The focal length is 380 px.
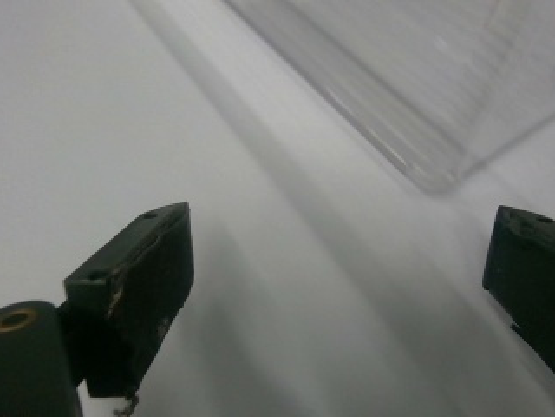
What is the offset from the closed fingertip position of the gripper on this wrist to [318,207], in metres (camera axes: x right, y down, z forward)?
(-0.002, -0.007, 0.017)

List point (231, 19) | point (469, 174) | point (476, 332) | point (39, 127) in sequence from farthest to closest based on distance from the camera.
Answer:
point (231, 19) > point (39, 127) > point (469, 174) > point (476, 332)

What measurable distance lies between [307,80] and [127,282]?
0.399 ft

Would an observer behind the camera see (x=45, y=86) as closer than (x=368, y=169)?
No

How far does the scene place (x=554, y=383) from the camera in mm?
92

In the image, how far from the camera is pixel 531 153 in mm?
129

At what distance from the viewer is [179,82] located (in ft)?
0.55

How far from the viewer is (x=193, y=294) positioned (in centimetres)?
11.7

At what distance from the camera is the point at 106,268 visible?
0.07 meters

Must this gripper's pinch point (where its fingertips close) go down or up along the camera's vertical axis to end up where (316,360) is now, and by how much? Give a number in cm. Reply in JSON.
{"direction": "down", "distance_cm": 3.5}

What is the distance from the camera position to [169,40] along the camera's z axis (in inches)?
7.30

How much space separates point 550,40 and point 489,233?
0.10 m

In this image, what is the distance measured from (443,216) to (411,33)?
0.318 ft

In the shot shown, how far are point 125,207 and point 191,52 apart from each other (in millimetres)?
85

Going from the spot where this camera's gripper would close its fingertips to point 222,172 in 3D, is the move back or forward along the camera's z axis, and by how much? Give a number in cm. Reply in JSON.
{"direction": "forward", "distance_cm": 2.8}

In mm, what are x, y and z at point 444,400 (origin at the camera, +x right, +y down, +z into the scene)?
(43, 50, 94)

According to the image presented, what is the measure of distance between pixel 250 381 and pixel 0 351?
63mm

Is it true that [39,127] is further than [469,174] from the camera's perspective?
Yes

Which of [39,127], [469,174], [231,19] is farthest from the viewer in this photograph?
[231,19]

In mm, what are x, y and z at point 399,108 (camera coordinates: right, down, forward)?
(49, -40, 147)

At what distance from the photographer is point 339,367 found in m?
0.10

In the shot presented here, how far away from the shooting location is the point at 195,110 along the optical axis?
0.16 m

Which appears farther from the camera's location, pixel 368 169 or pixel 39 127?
pixel 39 127

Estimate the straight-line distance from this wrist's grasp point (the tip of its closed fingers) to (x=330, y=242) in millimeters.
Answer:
11

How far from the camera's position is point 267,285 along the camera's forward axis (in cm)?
11.6

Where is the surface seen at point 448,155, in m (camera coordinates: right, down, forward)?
(0.061, -0.019, 0.131)

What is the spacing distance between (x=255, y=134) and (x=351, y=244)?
0.192 feet
